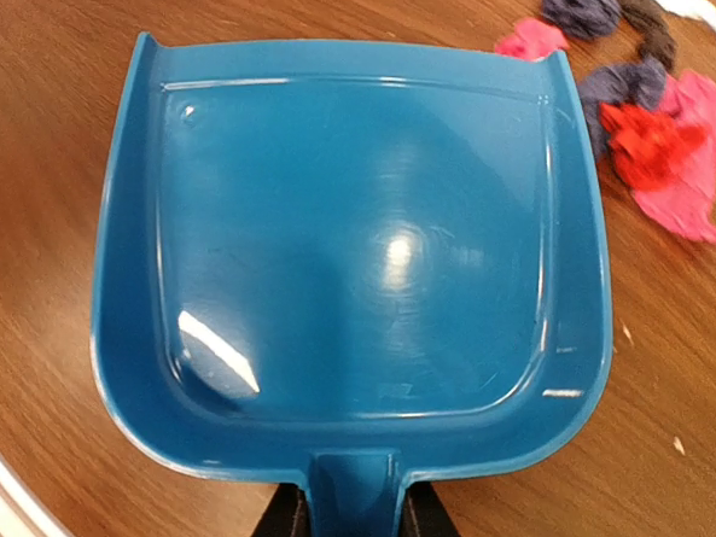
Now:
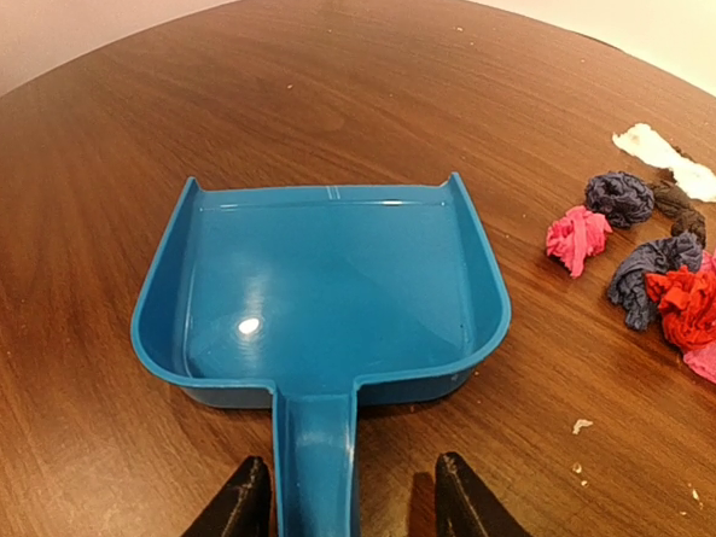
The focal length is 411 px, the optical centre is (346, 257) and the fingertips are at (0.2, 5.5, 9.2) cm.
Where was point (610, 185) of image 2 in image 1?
out of view
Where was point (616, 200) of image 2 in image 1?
[575, 15]
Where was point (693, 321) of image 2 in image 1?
[646, 169]
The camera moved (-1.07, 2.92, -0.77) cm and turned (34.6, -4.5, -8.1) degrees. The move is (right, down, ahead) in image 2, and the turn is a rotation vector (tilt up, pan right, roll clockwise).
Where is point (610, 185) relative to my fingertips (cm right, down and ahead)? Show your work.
Match in image 1: out of view, so can't triangulate
Estimated depth ≈ 16.5 cm
Right of the camera ≈ 12.5 cm
Down from the camera ≈ -3.4 cm
Offset = (right, down, depth) - fingertips = (12.5, -3.4, 16.5) - (0.2, 5.5, 9.2) = (12.3, -8.9, 7.3) cm
Between the fingers? no
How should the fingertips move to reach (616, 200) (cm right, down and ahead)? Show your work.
Match in image 1: (575, 15)
Lens distortion: too large to triangulate
Estimated depth ≈ 16.0 cm
Right of the camera ≈ 12.5 cm
Down from the camera ≈ -2.6 cm
Offset = (right, down, depth) - fingertips = (12.5, -2.6, 16.0) - (0.2, 5.5, 9.2) = (12.3, -8.1, 6.8) cm
Between the fingers? no
